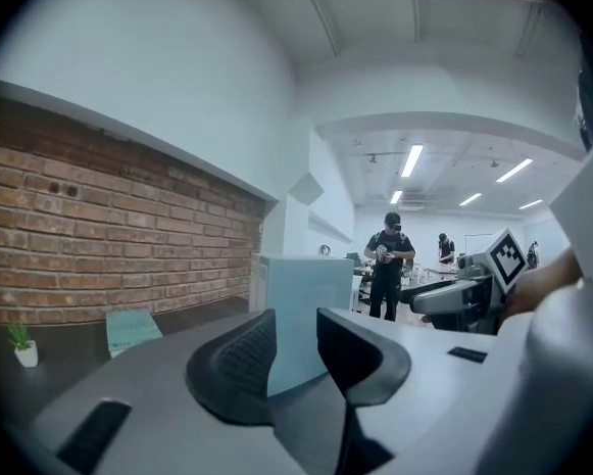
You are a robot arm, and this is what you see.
Input: what is distance of the surface at (179, 299) to the camera
Give it in centimetres. Roughly is fine.
Output: About 58 centimeters.
Input: Quick one: the surface at (204, 175) nearer the lens than the surface at (353, 125)?
Output: Yes.
Input: Give me the depth of the surface at (376, 152). Give it in centimetres. Roughly is fine.
Output: About 277 centimeters.
Input: Which is closer to the camera if you compare the surface at (416, 212) and the surface at (278, 140)?
Output: The surface at (278, 140).
Input: Depth estimate for the surface at (281, 136), please. Give it in centimetres. Roughly is fine.
Output: About 105 centimeters.
